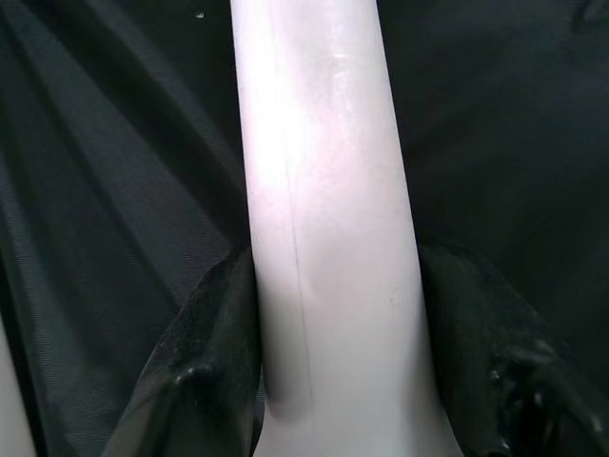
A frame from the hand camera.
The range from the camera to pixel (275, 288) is 7.5 centimeters.
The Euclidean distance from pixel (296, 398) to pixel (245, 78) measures 6.9 centimeters.
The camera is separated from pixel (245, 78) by 8.7 centimeters.
